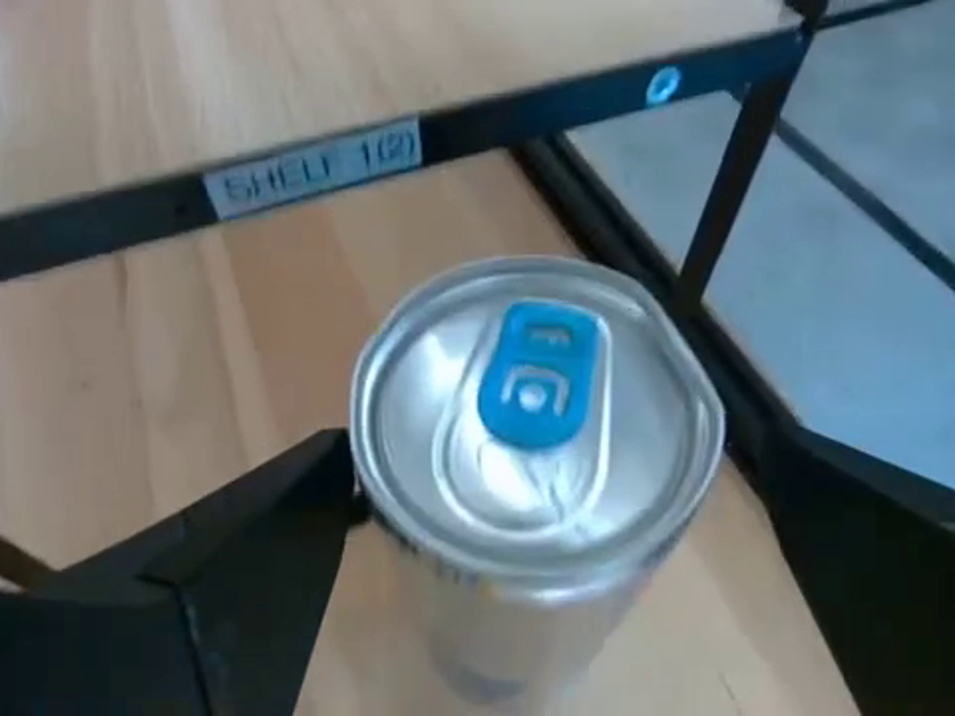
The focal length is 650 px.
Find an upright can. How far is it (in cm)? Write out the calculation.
Pixel: (534, 426)
Edge pixels: (387, 528), (716, 396)
Size in the image = √((716 − 387)² + (528 − 396)²) = 354 px
True size ≈ 5.3 cm
Depth = focal length × true size ÷ size in the image = 650 × 5.3 ÷ 354 = 9.7 cm
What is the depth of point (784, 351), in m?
1.261
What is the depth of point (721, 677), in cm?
19.8
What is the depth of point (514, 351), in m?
0.101
